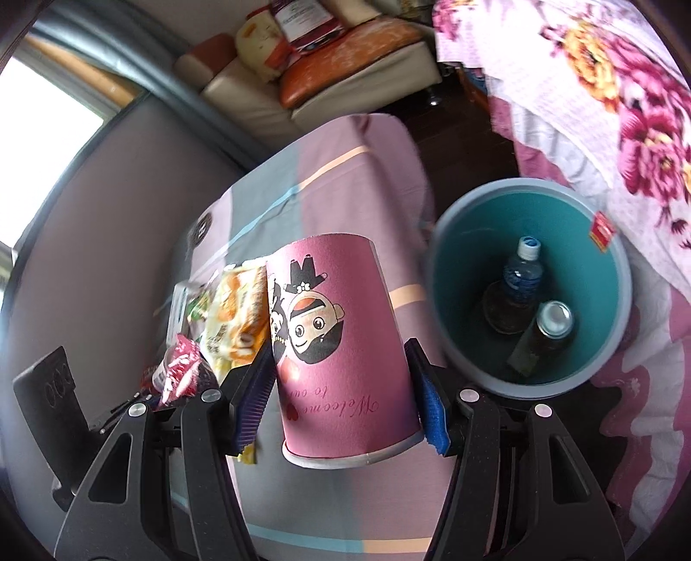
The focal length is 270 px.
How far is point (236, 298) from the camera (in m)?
0.29
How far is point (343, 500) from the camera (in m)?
0.17
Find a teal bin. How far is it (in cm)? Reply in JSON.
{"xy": [453, 268], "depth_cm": 30.3}
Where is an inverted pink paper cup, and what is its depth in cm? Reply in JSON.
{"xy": [342, 345], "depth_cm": 8.7}
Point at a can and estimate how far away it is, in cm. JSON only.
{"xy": [555, 320], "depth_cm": 25.5}
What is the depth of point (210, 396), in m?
0.07
